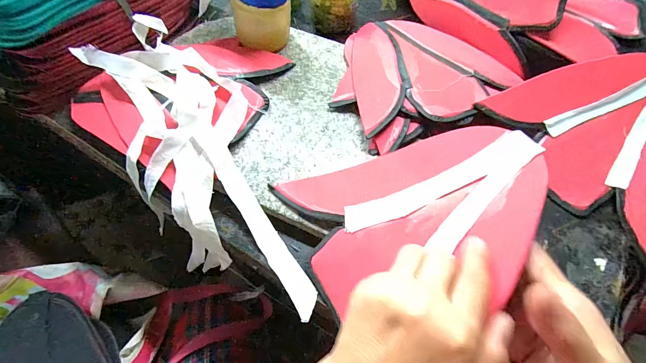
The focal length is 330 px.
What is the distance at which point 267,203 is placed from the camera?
0.345m

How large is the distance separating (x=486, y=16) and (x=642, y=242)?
31.8 centimetres

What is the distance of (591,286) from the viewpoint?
0.321 m

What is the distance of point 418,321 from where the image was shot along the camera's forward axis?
18.0cm

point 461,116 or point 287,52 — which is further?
point 287,52

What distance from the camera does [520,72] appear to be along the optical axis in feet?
1.386

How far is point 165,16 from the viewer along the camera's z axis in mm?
457

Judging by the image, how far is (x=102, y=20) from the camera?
0.402m

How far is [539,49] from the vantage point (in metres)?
0.403

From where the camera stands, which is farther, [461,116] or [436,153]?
[461,116]

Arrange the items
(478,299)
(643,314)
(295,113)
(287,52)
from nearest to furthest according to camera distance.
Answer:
(478,299)
(295,113)
(287,52)
(643,314)

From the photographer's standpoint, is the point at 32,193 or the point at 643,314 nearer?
the point at 32,193

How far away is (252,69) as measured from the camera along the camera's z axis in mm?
430

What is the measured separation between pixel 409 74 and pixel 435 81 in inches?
1.29

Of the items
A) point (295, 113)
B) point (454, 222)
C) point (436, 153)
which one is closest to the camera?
point (454, 222)

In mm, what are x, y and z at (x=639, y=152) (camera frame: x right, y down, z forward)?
(354, -32, 368)

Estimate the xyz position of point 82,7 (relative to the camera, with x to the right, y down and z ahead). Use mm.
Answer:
(-281, -203, 383)

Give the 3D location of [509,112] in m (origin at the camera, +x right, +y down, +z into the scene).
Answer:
(0.218, -0.081, 0.385)

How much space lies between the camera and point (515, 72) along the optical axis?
42.4 cm

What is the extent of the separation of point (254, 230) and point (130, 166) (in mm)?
162

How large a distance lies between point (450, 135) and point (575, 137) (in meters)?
0.192

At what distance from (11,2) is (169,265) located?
1.221 ft

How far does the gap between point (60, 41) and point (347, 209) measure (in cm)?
38.2
